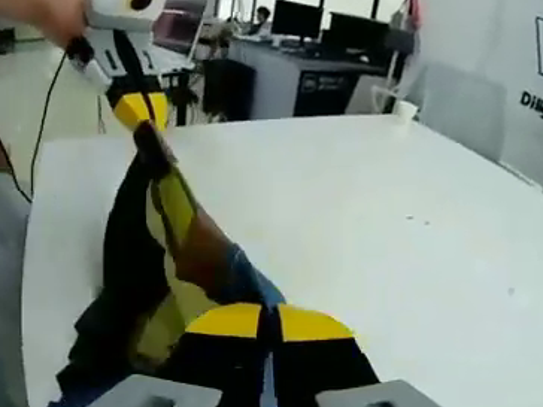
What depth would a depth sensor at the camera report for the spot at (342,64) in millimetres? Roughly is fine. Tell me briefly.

It's roughly 2253 millimetres from the lens.

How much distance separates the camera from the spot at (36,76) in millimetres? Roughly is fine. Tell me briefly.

It's 3296 millimetres away.

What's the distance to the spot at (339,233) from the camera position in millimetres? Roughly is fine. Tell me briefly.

I'd estimate 471 millimetres.

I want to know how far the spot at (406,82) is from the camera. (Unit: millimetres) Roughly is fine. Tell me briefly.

It's 2418 millimetres away.

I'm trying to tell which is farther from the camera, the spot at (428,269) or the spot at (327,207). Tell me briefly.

The farther one is the spot at (327,207).

